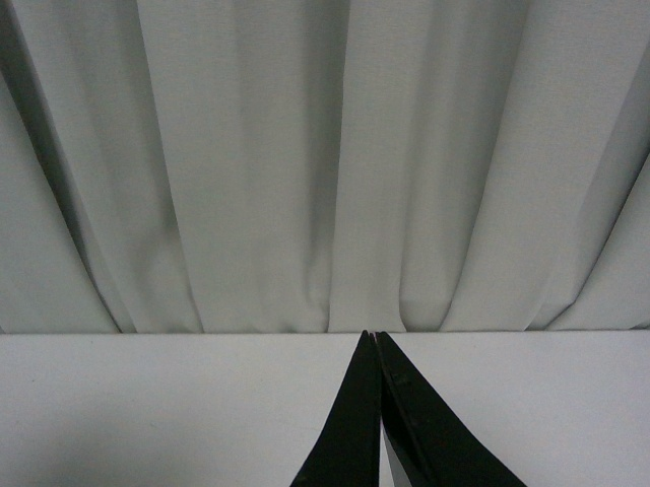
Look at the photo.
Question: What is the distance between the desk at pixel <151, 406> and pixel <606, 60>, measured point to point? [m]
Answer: Around 0.465 meters.

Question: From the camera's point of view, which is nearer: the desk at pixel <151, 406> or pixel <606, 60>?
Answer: Pixel <606, 60>.

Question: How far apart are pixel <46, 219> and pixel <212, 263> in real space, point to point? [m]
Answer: Around 0.156 meters.

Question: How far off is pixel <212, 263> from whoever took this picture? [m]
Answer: Around 0.389 meters.

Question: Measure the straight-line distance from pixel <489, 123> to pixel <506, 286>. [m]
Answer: Around 0.167 meters.

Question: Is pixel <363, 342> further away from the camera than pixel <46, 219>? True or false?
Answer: False.

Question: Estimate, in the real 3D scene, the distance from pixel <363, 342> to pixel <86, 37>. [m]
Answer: Around 0.307 meters.

